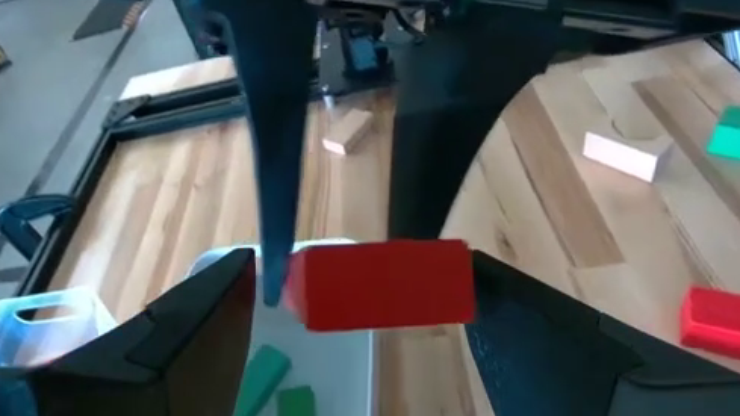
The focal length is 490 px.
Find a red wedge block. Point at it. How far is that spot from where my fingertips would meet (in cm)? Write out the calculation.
Where the fingertips would meet: pixel (365, 274), depth ≈ 11.0 cm
Red wedge block: pixel (395, 283), depth ≈ 8.7 cm
Forward = object depth - fingertip depth = 8.7 - 11.0 = -2.3 cm
Right of the fingertips ≈ 0.3 cm
Down from the fingertips ≈ -0.2 cm
Distance = √(forward² + right² + down²) = √((-2.3)² + 0.3² + (-0.2)²) = 2.3 cm
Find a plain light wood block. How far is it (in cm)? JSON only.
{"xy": [634, 156], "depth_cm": 41.4}
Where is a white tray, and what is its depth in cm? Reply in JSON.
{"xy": [332, 357], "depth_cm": 37.6}
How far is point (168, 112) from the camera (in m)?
0.69
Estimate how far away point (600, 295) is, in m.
0.36
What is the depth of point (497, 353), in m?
0.09
